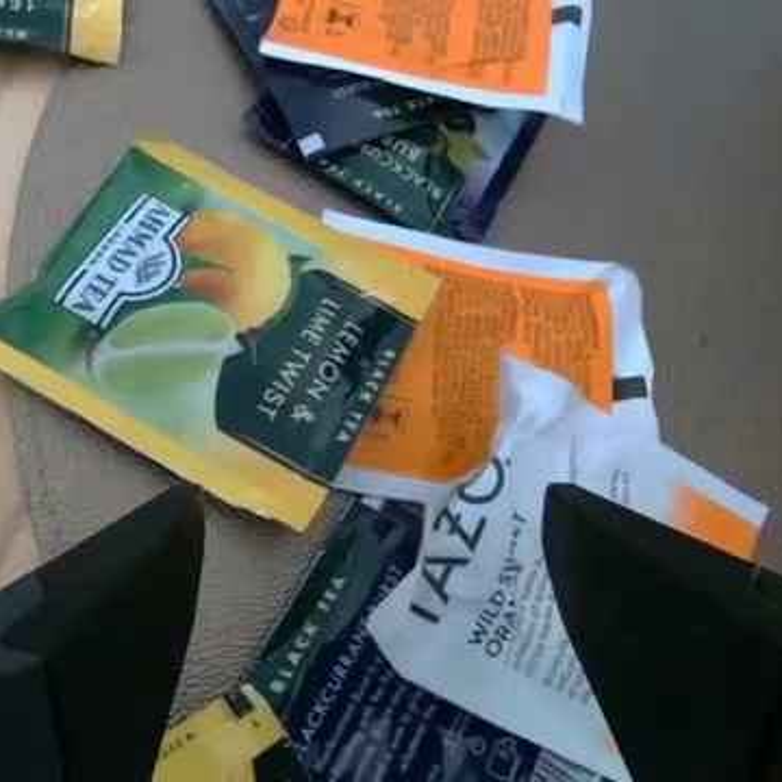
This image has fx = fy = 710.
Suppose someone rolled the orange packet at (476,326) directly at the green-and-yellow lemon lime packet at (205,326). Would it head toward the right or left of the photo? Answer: left
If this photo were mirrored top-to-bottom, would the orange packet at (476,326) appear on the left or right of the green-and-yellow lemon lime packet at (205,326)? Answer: right
